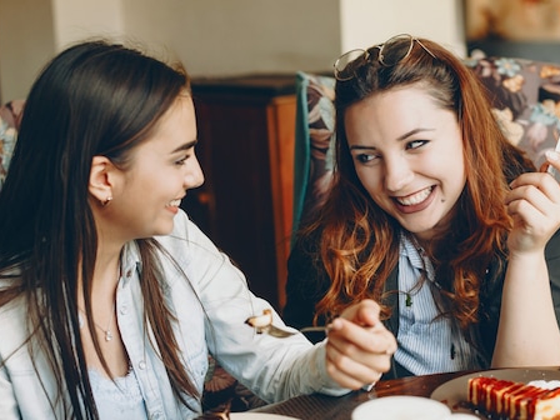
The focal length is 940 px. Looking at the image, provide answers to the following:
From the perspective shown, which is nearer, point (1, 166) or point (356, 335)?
point (356, 335)

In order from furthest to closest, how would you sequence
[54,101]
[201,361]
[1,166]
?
[1,166], [201,361], [54,101]

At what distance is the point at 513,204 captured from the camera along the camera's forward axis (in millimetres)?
1495

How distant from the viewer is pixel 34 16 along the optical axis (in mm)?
4519

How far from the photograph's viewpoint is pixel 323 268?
1.78 meters

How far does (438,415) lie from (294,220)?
1.03 meters

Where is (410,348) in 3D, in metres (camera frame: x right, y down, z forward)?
(0.24, 0.25, 1.72)

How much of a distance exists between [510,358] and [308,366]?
0.38m

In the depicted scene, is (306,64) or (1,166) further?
(306,64)

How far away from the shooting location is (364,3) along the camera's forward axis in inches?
126

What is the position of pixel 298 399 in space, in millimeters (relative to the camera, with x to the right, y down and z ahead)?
(26, 268, 1334)

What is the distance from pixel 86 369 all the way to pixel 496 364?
0.68m

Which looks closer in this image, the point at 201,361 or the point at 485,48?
the point at 201,361

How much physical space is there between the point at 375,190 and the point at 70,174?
586 mm

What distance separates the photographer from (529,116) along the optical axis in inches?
82.0

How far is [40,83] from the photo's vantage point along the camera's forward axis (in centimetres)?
136

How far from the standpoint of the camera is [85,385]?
135 centimetres

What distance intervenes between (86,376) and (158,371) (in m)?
0.17

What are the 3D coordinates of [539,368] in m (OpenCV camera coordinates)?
(0.36, 0.22, 1.29)

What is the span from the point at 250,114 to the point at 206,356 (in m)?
1.63

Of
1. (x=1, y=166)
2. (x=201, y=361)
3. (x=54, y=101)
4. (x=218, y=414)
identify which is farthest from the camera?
(x=1, y=166)

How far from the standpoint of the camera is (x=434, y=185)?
5.45 ft

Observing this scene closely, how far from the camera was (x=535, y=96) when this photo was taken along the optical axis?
83.5 inches
